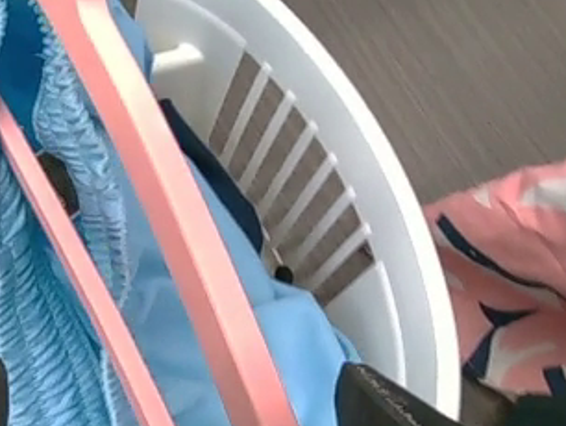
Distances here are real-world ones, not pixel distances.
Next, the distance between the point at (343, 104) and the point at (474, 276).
0.158 m

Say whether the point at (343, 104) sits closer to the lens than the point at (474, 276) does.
Yes

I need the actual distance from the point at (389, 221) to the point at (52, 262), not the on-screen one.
0.170 m

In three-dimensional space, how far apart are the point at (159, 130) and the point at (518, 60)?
0.589 m

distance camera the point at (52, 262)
0.292 m

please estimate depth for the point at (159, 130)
0.141 m

